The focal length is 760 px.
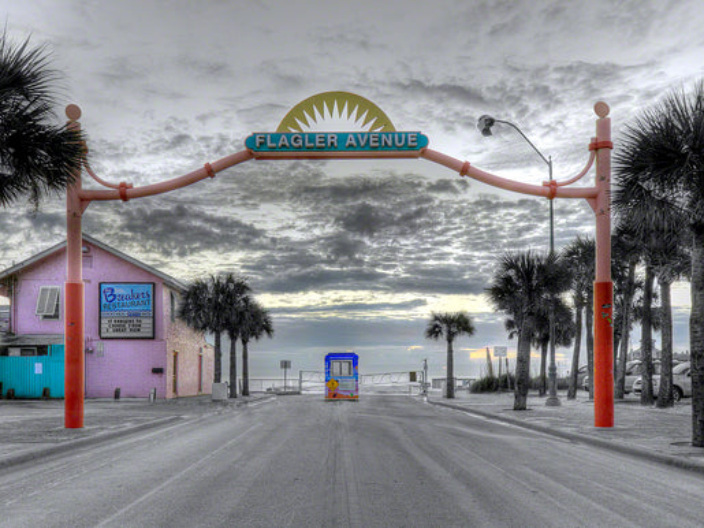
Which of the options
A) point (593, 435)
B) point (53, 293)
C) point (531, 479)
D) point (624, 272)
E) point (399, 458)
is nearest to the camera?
point (531, 479)

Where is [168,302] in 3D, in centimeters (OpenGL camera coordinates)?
(-1040, -221, -4331)

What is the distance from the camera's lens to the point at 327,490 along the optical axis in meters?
9.49

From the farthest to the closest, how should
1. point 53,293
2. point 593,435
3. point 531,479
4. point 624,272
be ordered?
point 53,293 > point 624,272 > point 593,435 > point 531,479

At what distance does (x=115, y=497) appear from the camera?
30.0ft

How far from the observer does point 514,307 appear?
29.3 metres

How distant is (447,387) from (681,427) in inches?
994

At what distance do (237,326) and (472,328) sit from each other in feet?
46.2

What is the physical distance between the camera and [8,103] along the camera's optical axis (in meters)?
13.3

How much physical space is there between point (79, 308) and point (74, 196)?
267 cm

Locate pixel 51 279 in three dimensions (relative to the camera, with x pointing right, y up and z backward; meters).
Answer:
(-16.26, -0.85, -41.19)

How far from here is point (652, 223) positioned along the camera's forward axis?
15059 millimetres

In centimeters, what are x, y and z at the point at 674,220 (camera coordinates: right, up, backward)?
(613, 82, -1458)

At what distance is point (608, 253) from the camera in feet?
60.3

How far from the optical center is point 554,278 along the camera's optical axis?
2789 cm

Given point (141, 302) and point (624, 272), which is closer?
point (624, 272)

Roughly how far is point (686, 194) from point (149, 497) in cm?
1072

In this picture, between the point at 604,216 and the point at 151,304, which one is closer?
the point at 604,216

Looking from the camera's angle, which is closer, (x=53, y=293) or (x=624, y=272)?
(x=624, y=272)

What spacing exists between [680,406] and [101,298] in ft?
94.5

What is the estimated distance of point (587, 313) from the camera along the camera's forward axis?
35296mm

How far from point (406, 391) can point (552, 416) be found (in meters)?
37.3

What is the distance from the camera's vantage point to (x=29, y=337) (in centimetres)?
4021
